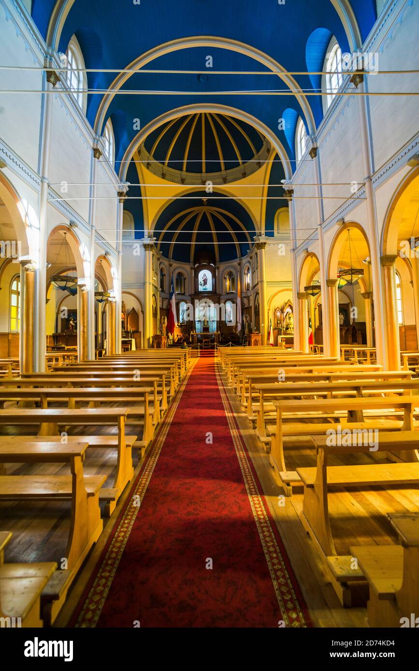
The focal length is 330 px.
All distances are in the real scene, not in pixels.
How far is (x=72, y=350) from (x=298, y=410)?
15.1 metres

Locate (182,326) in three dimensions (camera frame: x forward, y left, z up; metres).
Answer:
(26.55, 2.15, 0.72)

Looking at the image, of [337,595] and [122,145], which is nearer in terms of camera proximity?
[337,595]

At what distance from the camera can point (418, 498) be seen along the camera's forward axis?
269 cm

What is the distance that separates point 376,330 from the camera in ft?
24.9

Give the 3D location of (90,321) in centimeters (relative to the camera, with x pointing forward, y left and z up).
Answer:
(1041, 378, 45)

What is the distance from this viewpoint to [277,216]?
2028cm

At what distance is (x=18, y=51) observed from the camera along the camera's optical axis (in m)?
6.45

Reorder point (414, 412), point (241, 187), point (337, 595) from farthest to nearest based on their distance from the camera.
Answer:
point (241, 187)
point (414, 412)
point (337, 595)

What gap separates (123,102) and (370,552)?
15464mm

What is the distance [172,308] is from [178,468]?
16627mm

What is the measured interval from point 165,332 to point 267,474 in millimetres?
20596

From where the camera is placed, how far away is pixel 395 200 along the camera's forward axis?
22.0ft

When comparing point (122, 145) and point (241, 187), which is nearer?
point (122, 145)

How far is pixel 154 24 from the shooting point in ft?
34.4

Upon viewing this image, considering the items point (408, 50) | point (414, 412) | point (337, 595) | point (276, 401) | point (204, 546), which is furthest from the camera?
point (408, 50)

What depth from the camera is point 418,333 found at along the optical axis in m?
11.8

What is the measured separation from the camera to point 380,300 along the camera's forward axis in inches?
290

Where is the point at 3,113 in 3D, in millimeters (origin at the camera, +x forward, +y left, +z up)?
(5969, 3748, 4043)

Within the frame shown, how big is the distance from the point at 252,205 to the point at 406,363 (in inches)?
568

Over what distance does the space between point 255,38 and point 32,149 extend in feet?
29.2

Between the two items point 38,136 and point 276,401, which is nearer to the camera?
point 276,401

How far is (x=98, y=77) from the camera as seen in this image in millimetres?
10406
